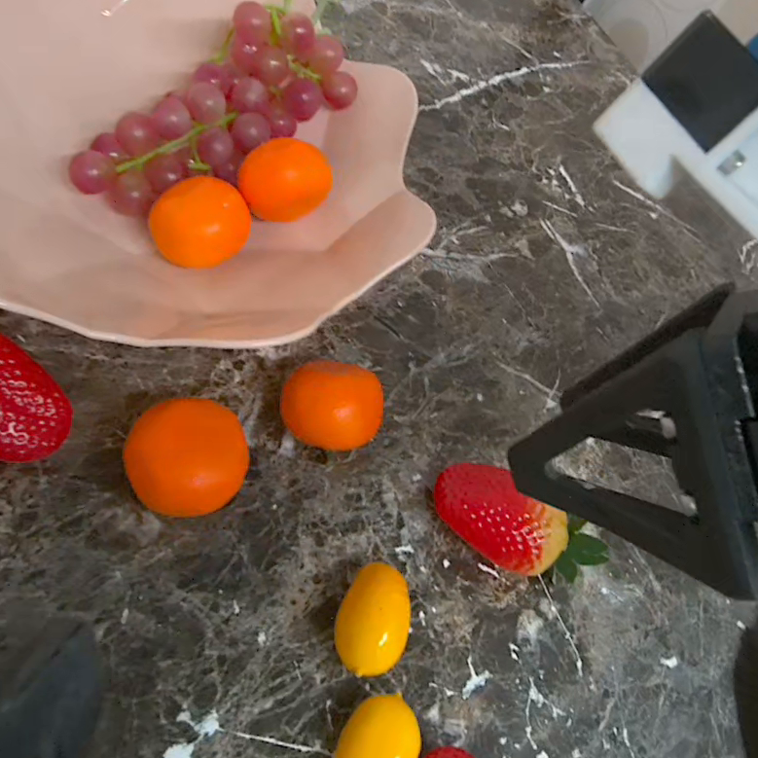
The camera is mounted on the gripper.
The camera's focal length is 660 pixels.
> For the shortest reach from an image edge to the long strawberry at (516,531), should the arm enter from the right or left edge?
Right.
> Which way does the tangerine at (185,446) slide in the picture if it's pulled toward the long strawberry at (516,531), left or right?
Right.
